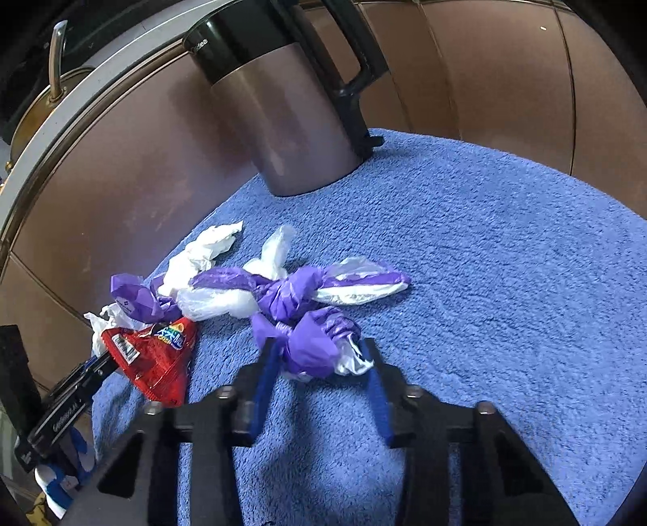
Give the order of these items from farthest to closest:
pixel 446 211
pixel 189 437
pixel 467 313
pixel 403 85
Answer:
pixel 403 85, pixel 446 211, pixel 467 313, pixel 189 437

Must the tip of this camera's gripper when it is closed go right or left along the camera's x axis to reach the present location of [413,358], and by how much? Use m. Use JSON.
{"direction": "right", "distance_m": 0.048}

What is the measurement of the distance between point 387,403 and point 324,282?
87mm

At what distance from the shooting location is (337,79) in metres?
0.193

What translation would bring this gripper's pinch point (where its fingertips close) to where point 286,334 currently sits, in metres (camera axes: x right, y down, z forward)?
(-0.018, -0.008, 0.001)

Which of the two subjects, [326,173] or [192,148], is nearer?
[326,173]

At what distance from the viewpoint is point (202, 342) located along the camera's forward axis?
0.641 feet

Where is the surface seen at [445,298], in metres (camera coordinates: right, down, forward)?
(0.073, 0.010, 0.130)

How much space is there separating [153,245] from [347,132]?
0.342 m

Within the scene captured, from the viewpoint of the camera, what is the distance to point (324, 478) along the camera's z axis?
0.097 m

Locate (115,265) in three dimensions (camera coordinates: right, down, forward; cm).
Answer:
(-34.1, -2.6, 31.5)

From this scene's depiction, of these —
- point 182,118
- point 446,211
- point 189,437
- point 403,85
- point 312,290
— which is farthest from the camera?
point 403,85

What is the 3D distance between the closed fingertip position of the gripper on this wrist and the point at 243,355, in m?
0.071

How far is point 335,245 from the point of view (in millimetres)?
197

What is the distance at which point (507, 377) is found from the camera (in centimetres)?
8.9

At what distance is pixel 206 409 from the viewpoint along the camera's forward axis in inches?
2.69

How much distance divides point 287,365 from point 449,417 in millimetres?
80

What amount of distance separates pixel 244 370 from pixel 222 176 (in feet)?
1.213

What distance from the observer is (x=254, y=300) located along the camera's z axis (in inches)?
6.70

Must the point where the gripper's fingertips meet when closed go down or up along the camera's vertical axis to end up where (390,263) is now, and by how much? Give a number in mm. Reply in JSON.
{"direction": "up", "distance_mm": 48}

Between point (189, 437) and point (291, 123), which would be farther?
point (291, 123)

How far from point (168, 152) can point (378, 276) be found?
0.364 meters

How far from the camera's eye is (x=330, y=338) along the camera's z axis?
10.8 centimetres

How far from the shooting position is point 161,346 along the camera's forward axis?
0.163 m

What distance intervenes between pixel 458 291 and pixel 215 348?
181 millimetres

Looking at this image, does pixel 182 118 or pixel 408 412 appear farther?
pixel 182 118

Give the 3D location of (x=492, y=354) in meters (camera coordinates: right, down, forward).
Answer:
(0.087, 0.037, 0.099)
